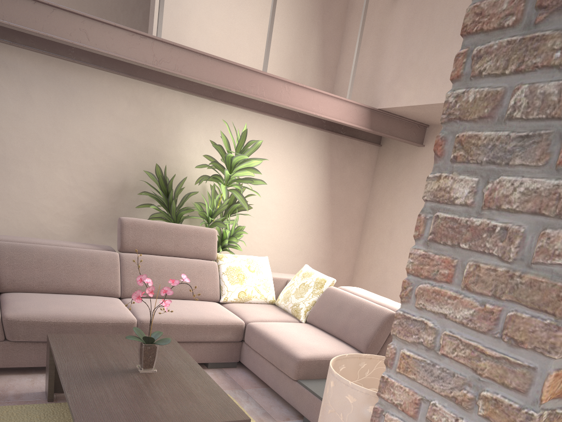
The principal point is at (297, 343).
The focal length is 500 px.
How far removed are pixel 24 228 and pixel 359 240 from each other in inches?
140

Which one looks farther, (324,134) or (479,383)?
(324,134)

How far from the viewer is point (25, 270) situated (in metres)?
3.34

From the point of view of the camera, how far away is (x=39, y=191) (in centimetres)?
417

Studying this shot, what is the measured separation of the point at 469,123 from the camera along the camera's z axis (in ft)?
3.22

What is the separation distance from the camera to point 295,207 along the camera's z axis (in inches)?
213

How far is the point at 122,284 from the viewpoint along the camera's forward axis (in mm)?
3681

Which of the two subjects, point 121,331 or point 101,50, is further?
point 101,50

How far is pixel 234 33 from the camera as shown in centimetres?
462

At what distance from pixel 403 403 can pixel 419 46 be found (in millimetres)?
4189

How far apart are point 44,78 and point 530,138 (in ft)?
14.0

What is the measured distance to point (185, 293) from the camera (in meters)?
3.92

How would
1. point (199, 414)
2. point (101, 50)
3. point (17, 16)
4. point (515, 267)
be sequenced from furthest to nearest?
1. point (101, 50)
2. point (17, 16)
3. point (199, 414)
4. point (515, 267)

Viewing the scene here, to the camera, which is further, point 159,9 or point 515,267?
point 159,9

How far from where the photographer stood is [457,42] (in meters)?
3.90

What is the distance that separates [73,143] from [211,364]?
2268mm

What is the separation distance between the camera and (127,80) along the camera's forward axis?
4225mm

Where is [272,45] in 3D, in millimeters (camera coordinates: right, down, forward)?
(-246, -2899, 4833)

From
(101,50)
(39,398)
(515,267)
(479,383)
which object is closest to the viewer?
(515,267)

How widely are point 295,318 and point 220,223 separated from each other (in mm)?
1083

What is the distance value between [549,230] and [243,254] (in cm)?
463

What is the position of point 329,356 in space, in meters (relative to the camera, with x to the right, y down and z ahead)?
(0.20, 0.08, 3.20)

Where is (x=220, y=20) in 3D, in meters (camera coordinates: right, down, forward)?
(-0.70, -2.94, 4.53)
